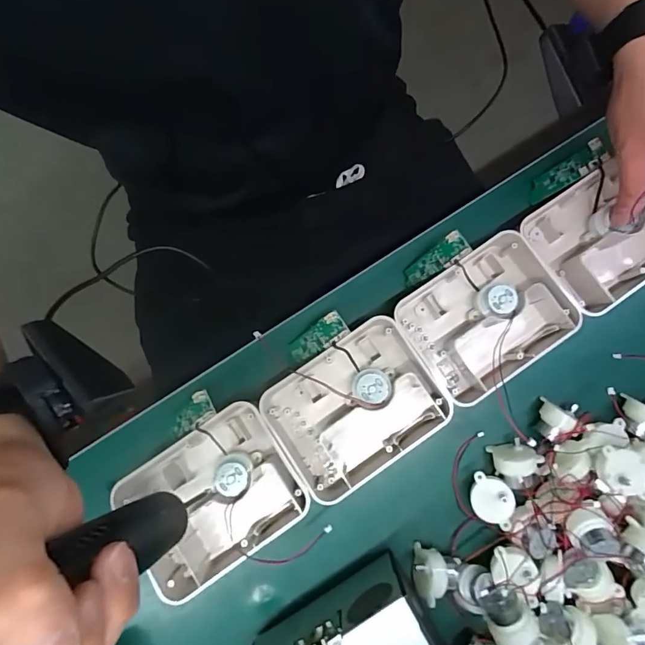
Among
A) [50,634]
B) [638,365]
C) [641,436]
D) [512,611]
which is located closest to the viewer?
[50,634]

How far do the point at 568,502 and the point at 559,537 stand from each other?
0.084ft

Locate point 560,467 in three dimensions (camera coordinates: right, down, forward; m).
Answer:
(0.186, 0.112, 0.345)

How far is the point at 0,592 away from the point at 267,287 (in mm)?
391

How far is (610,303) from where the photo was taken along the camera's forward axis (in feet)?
1.129

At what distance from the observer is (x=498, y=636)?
307mm

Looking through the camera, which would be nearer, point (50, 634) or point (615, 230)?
point (50, 634)

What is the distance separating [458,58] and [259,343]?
1.121 meters

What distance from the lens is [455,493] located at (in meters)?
0.372

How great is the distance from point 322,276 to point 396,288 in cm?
11.9

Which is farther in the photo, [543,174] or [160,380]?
[160,380]

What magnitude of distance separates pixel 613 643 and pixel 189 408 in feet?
1.118

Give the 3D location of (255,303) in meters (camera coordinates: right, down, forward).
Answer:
(-0.077, -0.023, 0.506)

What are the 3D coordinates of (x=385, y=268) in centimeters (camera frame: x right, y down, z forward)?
(5.7, -5.0, 39.9)

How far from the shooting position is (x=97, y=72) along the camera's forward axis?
0.863 feet

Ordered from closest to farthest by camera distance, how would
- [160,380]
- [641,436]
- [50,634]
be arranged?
[50,634]
[641,436]
[160,380]

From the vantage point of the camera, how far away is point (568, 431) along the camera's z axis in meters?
0.346

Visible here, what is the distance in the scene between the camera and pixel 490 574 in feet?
1.101

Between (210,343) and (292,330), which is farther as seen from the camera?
(210,343)

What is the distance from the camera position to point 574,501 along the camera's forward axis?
331 millimetres

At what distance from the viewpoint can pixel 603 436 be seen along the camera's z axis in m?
0.339

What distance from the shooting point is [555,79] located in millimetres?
348

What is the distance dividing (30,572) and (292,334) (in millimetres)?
275
